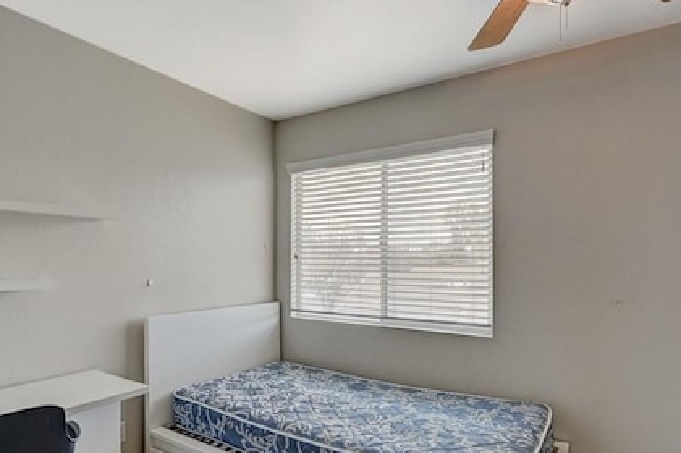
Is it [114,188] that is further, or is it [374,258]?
[374,258]

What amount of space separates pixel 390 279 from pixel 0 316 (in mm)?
2150

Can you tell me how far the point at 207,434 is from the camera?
219cm

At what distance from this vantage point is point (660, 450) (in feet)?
6.66

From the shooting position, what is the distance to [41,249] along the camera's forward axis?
2006 millimetres

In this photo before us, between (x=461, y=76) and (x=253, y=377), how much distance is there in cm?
234

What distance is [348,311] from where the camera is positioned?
119 inches

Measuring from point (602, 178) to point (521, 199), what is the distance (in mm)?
399

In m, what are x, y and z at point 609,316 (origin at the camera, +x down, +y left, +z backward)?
(0.48, -1.39, -2.19)

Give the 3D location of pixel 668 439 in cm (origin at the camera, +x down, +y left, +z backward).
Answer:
(104, -159, -202)

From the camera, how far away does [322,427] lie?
189 cm

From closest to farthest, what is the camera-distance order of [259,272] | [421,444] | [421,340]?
[421,444]
[421,340]
[259,272]

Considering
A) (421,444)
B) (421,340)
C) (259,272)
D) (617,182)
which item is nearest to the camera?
(421,444)

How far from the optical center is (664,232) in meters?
2.11

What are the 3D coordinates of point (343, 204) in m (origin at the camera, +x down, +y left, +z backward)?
(-0.15, -0.02, -3.12)

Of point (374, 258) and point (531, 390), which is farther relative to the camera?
point (374, 258)

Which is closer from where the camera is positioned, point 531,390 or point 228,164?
point 531,390

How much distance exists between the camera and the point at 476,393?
2.49 meters

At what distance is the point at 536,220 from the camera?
2.42 metres

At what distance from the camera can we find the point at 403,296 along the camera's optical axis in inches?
110

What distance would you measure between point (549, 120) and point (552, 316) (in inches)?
42.9

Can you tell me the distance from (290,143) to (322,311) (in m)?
1.37

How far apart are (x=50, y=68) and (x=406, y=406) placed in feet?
8.31
